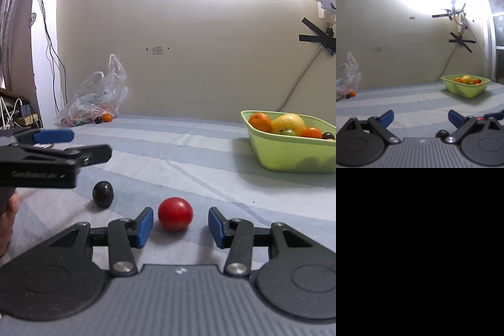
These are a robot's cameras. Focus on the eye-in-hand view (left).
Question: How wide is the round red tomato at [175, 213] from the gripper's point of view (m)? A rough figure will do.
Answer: ~0.03 metres.

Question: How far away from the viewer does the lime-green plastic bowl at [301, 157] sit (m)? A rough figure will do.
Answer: ~0.20 metres.

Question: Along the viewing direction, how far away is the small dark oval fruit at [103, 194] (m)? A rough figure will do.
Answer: ~0.19 metres.

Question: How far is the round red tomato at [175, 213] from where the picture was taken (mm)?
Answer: ~134 millimetres.

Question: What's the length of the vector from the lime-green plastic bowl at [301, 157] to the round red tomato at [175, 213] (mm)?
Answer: ~174 millimetres.

